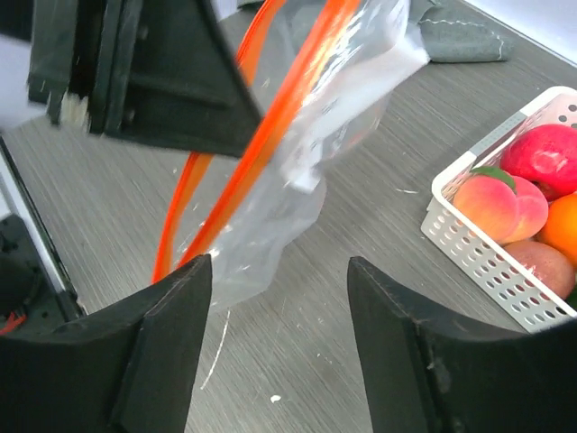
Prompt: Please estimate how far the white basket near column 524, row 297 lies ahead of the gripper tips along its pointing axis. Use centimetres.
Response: about 6.6 centimetres

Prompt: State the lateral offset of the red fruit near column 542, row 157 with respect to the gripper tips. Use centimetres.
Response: right: 26.0 centimetres

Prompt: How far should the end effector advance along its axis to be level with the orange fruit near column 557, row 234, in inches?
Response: about 4.8 inches

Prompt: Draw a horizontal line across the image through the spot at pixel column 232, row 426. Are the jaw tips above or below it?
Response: above

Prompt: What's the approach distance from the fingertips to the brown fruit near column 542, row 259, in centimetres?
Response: about 9.3 centimetres

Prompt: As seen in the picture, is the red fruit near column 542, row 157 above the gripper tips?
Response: yes

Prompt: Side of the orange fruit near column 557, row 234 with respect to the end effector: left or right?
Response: right

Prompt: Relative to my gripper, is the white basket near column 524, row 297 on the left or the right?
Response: right

